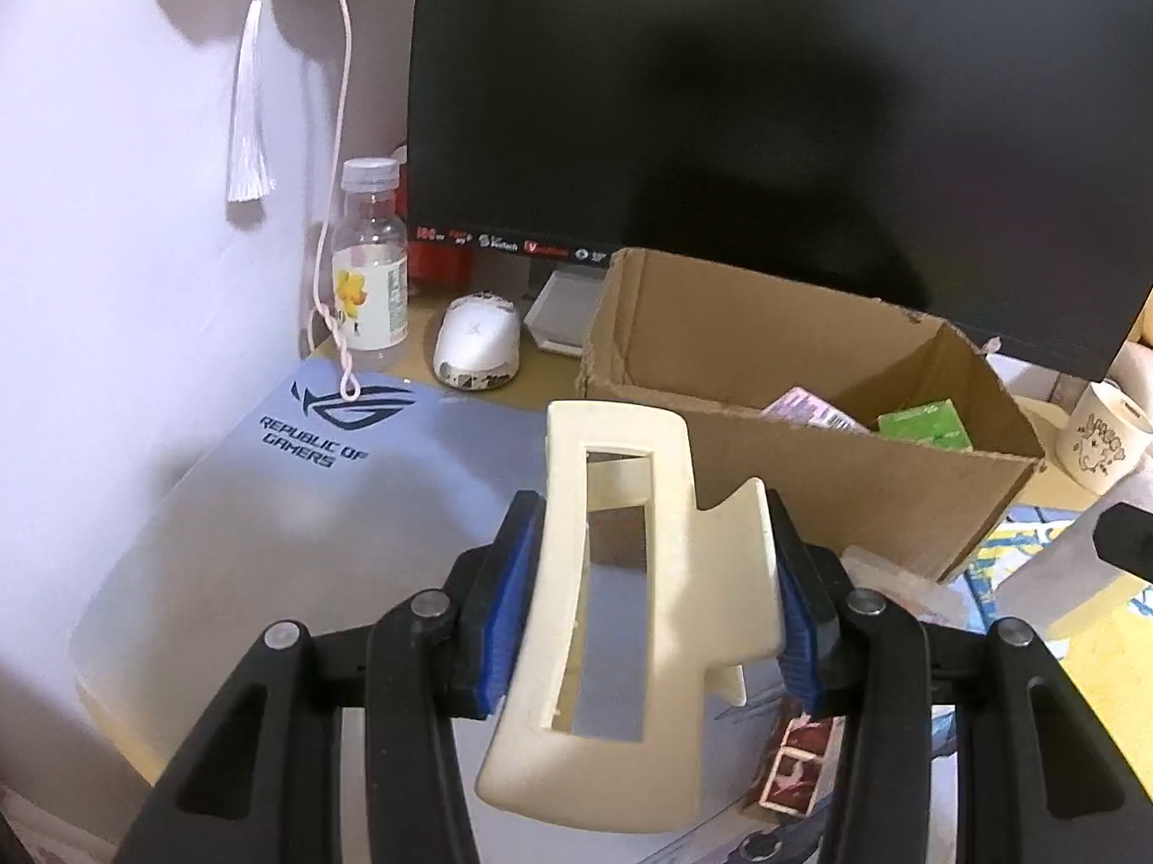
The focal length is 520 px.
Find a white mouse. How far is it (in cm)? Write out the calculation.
Location: (478, 333)
Endpoints: (437, 339), (519, 344)
Apparent span = √((519 - 437)² + (344 - 339)²) = 82 px
Physical span ≈ 5.9 cm
Distance from the camera = focal length · physical span / apparent span = 520 · 5.9 / 82 = 37.4 cm
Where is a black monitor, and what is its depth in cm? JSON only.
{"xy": [899, 60], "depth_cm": 23.6}
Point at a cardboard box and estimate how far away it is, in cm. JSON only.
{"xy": [703, 341], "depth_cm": 34.1}
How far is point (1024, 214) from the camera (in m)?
0.28
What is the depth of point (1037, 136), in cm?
24.6
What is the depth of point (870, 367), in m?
0.34
